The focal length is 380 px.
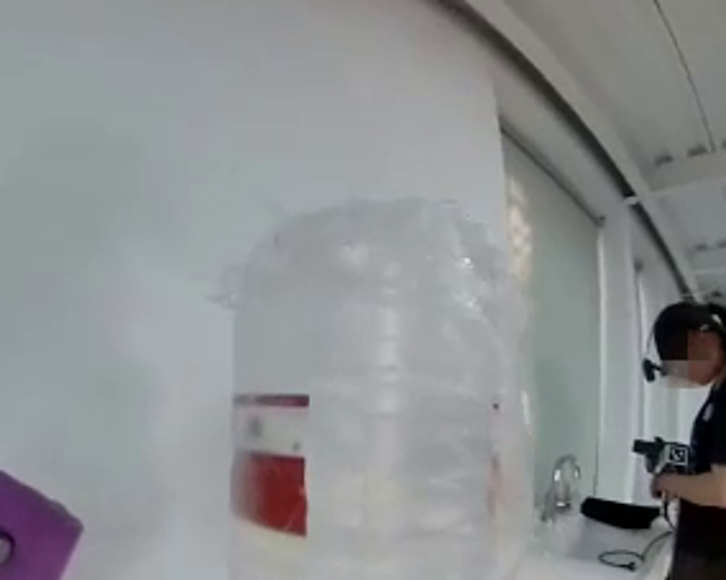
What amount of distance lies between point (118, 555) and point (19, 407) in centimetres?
28.0

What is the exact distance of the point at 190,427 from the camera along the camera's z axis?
1.901ft

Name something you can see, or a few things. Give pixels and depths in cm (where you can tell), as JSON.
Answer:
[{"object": "bottle", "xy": [377, 415], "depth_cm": 24.2}, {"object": "cloth", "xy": [44, 550], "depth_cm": 20.2}, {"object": "person", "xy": [724, 491]}]

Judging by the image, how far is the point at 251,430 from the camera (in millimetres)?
259

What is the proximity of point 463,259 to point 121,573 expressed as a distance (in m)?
0.660

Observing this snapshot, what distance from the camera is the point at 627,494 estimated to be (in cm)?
188.9

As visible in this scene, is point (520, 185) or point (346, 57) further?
point (520, 185)

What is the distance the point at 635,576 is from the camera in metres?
0.618

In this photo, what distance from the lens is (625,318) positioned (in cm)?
223.8

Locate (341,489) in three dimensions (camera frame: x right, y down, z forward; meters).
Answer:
(-0.014, 0.127, 0.224)

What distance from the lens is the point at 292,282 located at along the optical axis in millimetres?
284

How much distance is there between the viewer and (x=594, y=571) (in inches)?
26.18

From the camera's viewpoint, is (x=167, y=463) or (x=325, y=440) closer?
(x=325, y=440)

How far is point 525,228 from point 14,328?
1.832 metres

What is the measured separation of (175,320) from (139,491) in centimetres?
29.1

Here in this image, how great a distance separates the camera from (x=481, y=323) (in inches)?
11.83

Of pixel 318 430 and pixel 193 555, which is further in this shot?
pixel 193 555

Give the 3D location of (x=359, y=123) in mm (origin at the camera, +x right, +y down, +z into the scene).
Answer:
(-8, -427, 1005)
